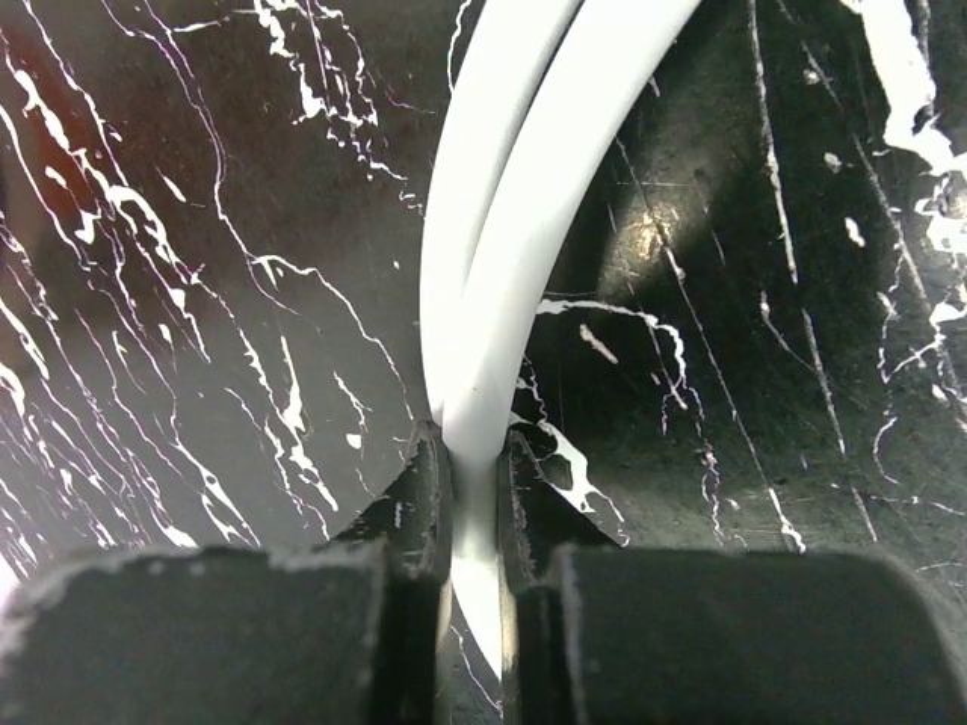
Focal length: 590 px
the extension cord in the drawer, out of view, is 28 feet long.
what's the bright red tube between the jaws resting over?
the tube is white, not red, and it's over a black veined surface

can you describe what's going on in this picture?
a dark gripper is closed around something white and tube-like, with two smooth strands running up toward the top of the frame. behind it is a shiny black surface with lots of white, marble-like veins. there's a bright reflection on the right and a reddish tint near the upper left.

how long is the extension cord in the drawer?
the extension cord in the drawer is 28 feet long.

how far to the white hose at column 505, row 212 from the fingertips
A rough figure will do.
7 centimetres.

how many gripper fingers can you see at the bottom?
two

